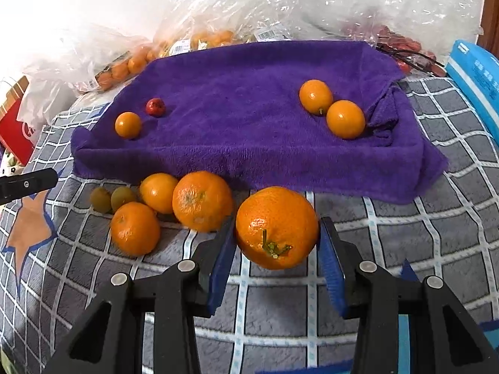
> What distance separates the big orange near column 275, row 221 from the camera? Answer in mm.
approx. 100 millimetres
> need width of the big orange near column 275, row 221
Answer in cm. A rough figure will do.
approx. 4 centimetres
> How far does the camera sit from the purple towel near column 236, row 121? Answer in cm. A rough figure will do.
approx. 23 centimetres
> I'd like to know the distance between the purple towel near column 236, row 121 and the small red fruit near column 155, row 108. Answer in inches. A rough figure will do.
approx. 4 inches
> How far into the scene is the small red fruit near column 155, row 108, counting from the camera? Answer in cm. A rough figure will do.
approx. 24 centimetres
